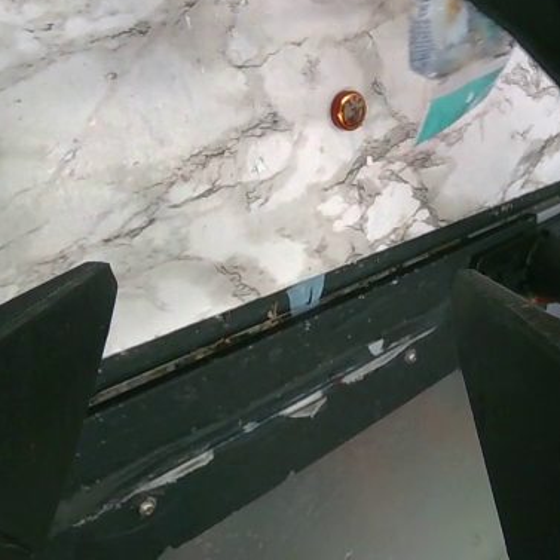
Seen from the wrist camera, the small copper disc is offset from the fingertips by 37 mm right.
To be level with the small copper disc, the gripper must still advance 211 mm.
